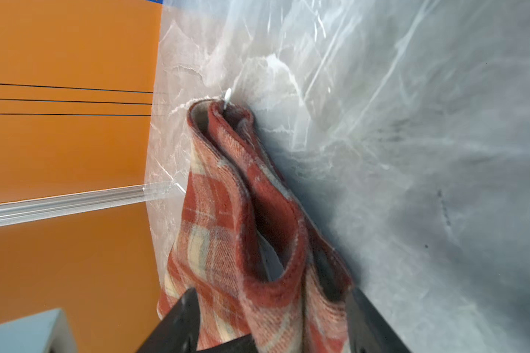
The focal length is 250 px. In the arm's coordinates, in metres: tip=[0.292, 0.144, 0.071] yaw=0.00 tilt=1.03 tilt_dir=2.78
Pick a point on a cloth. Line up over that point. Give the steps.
Cloth: at (242, 204)
Where the gripper would land: (367, 254)
Offset right in the image ~ -0.066 m
Offset up in the image ~ 0.012 m
Image right, in the arm's axes = (cos(yaw), sin(yaw)) = (cos(0.00), sin(0.00)) = (1.000, 0.000)
Image up, in the arm's axes = (-sin(yaw), cos(yaw)) = (0.000, 1.000)
Move = offset right * image right + offset up * image up = -0.066 * (1.000, 0.000) + 0.012 * (0.000, 1.000) = (-0.066, 0.012) m
New position = tip + move = (0.292, 0.144) + (-0.066, 0.012) = (0.226, 0.156) m
Length of the move = sqrt((-0.066)**2 + 0.012**2) = 0.067 m
Lined up before moving (within 0.02 m)? 0.067 >= 0.02, so no
